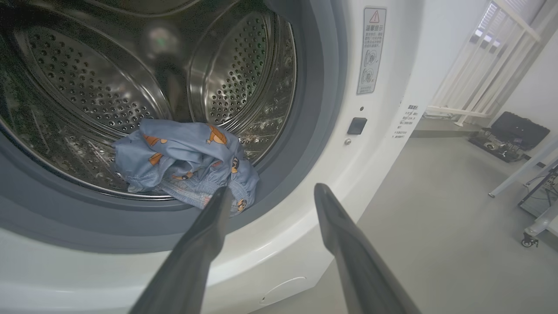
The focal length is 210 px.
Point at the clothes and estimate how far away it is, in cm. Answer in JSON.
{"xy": [183, 161], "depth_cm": 27.3}
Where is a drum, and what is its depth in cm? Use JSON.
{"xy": [86, 78], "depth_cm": 40.5}
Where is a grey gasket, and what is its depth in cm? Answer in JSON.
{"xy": [322, 87], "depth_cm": 20.9}
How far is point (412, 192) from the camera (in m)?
1.03
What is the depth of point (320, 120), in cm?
23.0
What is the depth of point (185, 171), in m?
0.27
